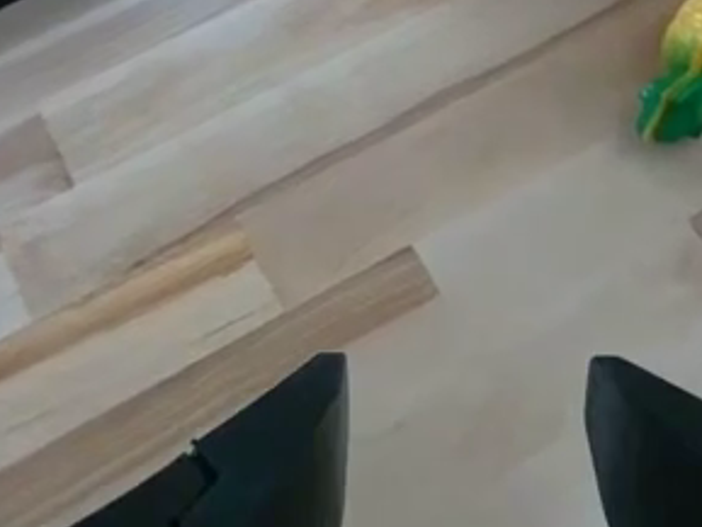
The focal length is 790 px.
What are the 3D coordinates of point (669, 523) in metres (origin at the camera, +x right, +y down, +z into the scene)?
(0.033, 0.027, 0.079)

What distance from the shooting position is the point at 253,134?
1.045 ft

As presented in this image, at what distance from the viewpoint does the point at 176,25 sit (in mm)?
339

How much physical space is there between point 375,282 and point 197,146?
0.092m

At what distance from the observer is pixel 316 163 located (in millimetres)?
312

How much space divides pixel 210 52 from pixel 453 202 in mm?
122

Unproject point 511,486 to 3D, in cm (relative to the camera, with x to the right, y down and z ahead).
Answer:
(5.5, 7.6, 26.6)

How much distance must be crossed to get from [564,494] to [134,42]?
24.9 cm

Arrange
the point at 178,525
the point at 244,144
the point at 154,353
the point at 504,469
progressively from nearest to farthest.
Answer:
the point at 178,525
the point at 504,469
the point at 154,353
the point at 244,144

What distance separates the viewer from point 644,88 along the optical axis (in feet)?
1.018

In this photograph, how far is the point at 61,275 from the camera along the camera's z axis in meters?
0.306

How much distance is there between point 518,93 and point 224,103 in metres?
0.120

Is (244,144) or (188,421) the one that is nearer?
(188,421)

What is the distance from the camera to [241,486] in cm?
6.8

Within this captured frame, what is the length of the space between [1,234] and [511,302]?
0.652 ft

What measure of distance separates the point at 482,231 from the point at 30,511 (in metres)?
0.189

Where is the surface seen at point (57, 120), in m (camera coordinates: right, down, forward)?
(-0.120, -0.059, 0.329)

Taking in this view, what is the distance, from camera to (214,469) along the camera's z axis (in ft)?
0.235

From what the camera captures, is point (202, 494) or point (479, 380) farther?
point (479, 380)

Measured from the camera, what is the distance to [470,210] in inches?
11.83

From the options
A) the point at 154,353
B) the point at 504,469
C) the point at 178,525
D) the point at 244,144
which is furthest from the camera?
the point at 244,144

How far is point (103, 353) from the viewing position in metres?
0.295

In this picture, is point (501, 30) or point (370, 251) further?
point (501, 30)
